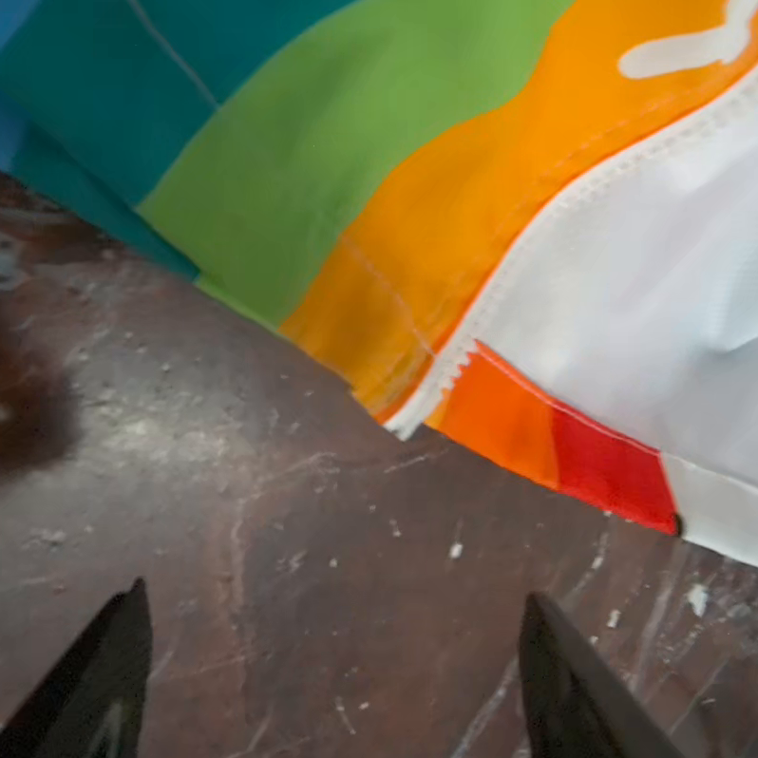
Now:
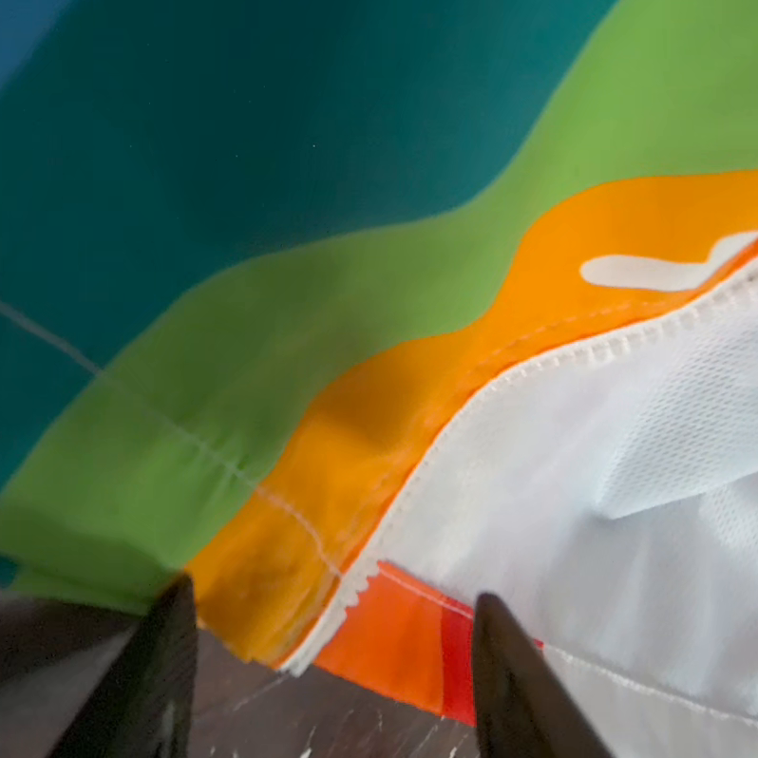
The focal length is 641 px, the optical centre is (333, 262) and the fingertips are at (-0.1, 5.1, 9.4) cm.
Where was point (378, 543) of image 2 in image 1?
[467, 332]
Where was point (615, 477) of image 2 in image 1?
[727, 306]
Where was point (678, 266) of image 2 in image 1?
[704, 35]
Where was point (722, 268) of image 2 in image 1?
[750, 32]
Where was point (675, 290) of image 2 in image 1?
[709, 65]
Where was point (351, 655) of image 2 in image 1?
[462, 424]
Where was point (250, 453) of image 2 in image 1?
[334, 206]
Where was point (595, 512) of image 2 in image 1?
[709, 346]
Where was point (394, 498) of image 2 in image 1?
[477, 295]
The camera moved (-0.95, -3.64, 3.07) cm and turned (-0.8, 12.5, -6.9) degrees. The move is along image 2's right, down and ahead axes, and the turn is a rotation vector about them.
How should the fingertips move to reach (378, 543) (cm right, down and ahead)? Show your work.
Match in image 1: (467, 332)
Lens distortion: small
With the camera's turn undone = (467, 332) rotated by (0.8, -12.5, 6.9) degrees = (317, 329)
Disparity in y = 329 - 543 = -214 px
Pixels from centre = 329 - 262 = 67 px
Depth = (focal length * move down - pixels from centre * move ahead) / disparity = (641 * (-3.64) - 67 * 3.07) / (-214) = (-2333.24 - 205.69) / (-214) = -2538.93 / (-214) = 11.9 cm
Right of the camera ≈ 0.8 cm
Down from the camera ≈ 4.9 cm
Offset = (right, down, depth) - fingertips = (0.8, 4.9, 11.9) - (-0.1, 5.1, 9.4) = (0.9, -0.2, 2.5) cm
Between the fingers? no
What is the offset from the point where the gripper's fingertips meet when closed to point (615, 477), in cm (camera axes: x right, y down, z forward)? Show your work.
Match in image 1: (727, 306)
Lens distortion: small, but non-square pixels can throw off triangulation
Estimated depth ≈ 15.6 cm
Right of the camera ≈ 6.9 cm
Down from the camera ≈ 4.9 cm
Offset = (right, down, depth) - fingertips = (6.9, 4.9, 15.6) - (-0.1, 5.1, 9.4) = (7.0, -0.2, 6.2) cm
Between the fingers? no
